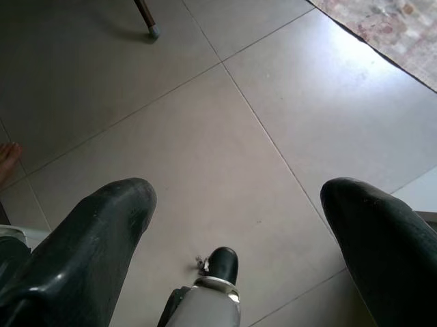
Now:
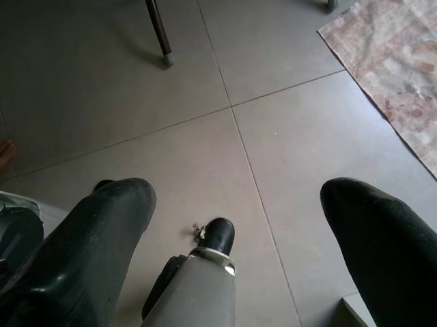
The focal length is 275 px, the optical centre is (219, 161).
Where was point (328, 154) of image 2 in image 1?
[320, 83]
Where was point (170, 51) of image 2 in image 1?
[154, 23]
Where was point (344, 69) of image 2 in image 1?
[314, 7]
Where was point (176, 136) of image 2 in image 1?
[176, 99]
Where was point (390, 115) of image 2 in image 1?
[365, 36]
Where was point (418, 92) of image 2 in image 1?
[384, 11]
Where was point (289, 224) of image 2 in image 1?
[301, 153]
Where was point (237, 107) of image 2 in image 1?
[228, 61]
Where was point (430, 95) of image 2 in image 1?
[394, 11]
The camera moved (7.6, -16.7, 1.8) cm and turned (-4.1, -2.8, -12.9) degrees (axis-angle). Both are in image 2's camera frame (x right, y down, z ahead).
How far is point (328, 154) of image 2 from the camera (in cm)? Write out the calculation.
In image 1: (320, 83)
Lens distortion: small
With the camera's turn undone = (320, 83) rotated by (4.1, 2.8, 12.9) degrees = (356, 87)
Parallax in y = 87 - 154 = -67 px
Pixels from centre = 87 - 161 = -74 px
Depth = (focal length · move down - pixels from centre · move ahead) / parallax = (275 · (-16.7) - (-74) · 1.8) / (-67) = (-4592.5 - (-133.2)) / (-67) = -4459.3 / (-67) = 66.6 cm
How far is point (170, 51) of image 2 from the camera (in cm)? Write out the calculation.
In image 1: (154, 23)
Lens distortion: small
With the camera's turn undone = (154, 23) rotated by (4.1, 2.8, 12.9) degrees = (201, -11)
Parallax in y = -11 - 51 = -62 px
Pixels from centre = -11 - 161 = -172 px
Depth = (focal length · move down - pixels from centre · move ahead) / parallax = (275 · (-16.7) - (-172) · 1.8) / (-62) = (-4592.5 - (-309.6)) / (-62) = -4282.9 / (-62) = 69.1 cm
